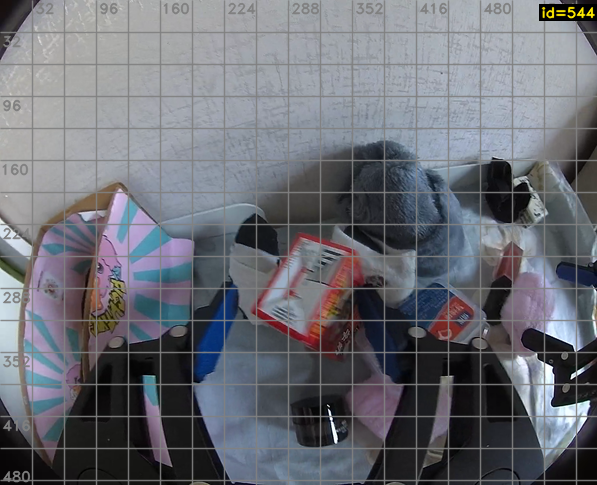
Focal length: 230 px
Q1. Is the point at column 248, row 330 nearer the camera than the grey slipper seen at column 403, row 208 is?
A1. no

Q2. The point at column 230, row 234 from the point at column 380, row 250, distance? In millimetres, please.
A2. 139 mm

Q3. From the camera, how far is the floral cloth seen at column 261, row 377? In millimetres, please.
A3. 150 mm

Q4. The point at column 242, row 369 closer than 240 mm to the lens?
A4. yes

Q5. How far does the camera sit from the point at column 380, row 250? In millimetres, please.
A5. 150 mm

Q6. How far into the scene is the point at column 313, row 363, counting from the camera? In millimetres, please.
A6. 151 mm

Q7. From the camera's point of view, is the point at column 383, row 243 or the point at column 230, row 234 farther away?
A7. the point at column 230, row 234

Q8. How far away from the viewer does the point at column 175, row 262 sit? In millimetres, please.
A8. 191 mm

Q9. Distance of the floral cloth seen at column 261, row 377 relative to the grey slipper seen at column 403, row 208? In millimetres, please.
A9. 158 mm

